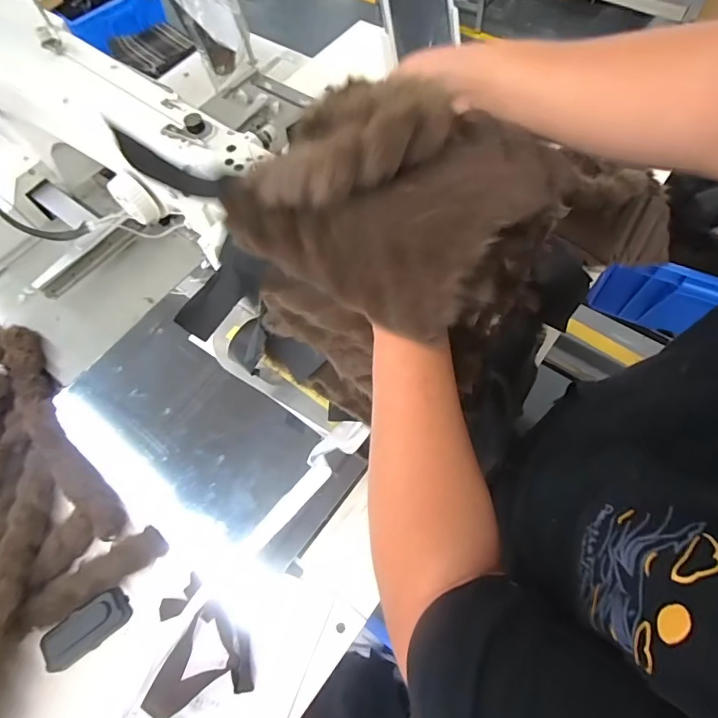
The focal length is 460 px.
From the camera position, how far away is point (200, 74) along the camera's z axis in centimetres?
121.9

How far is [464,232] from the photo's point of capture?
339 mm

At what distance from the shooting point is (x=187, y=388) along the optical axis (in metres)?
0.703

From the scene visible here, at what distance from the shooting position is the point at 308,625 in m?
0.573

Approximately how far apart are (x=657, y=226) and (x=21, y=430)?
3.487ft

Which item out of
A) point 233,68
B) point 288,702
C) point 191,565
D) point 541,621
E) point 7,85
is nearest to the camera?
point 541,621

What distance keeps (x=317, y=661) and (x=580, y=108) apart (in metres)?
0.650

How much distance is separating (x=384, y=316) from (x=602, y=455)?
0.186 m

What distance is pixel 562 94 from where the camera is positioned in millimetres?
393

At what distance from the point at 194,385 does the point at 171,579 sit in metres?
0.271

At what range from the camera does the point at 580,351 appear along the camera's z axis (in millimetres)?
1561

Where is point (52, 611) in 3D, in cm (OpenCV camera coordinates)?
(-38.5, 31.7, 57.1)

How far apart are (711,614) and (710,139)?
363mm

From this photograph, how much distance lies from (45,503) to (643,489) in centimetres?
72.2

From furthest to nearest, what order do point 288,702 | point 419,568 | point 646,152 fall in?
point 288,702
point 646,152
point 419,568

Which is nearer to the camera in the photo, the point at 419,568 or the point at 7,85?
the point at 419,568

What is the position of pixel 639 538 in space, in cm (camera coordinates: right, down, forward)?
(13.8, 8.8, 22.3)

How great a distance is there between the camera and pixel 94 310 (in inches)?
31.28

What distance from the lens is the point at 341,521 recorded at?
2.031 ft

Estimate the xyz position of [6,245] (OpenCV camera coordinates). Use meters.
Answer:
(-0.631, -0.203, 0.815)

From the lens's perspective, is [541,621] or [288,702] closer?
[541,621]

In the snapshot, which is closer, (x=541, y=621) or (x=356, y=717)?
(x=541, y=621)

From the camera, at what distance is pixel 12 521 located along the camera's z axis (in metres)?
0.591
